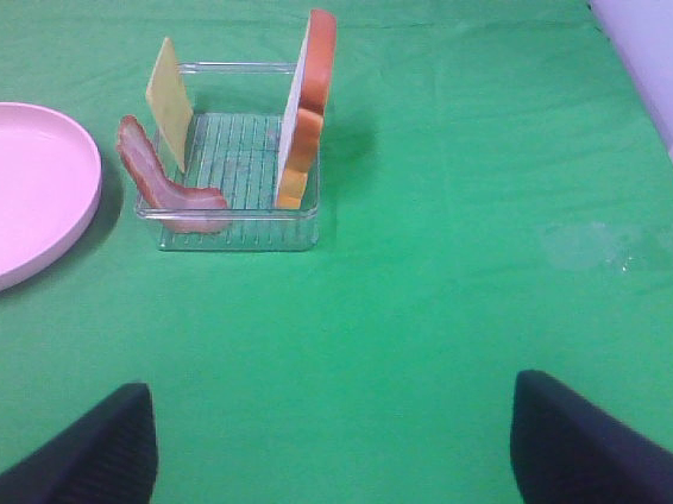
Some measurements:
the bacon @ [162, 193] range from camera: 442 mm
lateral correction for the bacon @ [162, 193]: 116 mm to the left
